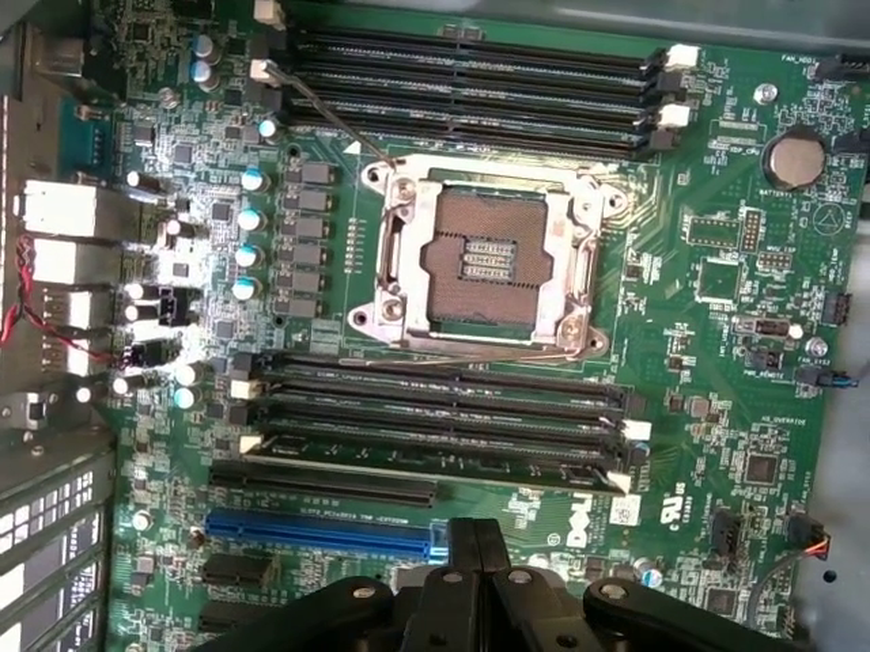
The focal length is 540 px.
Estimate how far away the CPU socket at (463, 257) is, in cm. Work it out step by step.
True size ≈ 8.3 cm
Endpoints: (379, 249), (593, 270)
Size in the image = √((593 - 379)² + (270 - 249)²) = 215 px
Depth = focal length × true size / size in the image = 540 × 8.3 / 215 = 20.8 cm
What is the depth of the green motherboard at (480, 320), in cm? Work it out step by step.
True size ≈ 25.9 cm
Endpoints: (189, 325), (844, 316)
Size in the image = √((844 - 189)² + (325 - 316)²) = 655 px
Depth = focal length × true size / size in the image = 540 × 25.9 / 655 = 21.4 cm
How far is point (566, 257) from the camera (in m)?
0.21
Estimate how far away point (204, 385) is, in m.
0.22
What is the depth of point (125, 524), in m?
0.22
